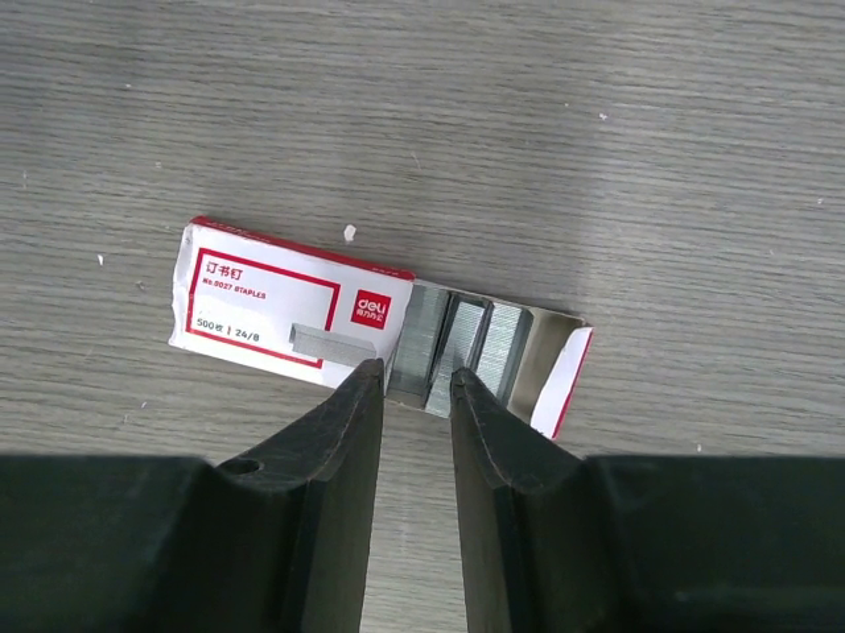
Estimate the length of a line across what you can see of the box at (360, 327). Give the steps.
Physical size ≈ 12.1 cm
Edges: (174, 277), (573, 384)
Apparent size = √((573 - 174)² + (384 - 277)²) = 413 px
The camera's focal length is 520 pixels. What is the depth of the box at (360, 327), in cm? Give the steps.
Depth = focal length × physical size / apparent size = 520 × 12.1 / 413 = 15.2 cm
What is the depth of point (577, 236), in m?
0.16
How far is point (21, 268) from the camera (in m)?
0.16
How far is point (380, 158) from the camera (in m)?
0.15
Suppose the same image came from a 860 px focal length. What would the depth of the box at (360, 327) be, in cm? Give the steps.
Depth = focal length × physical size / apparent size = 860 × 12.1 / 413 = 25.2 cm
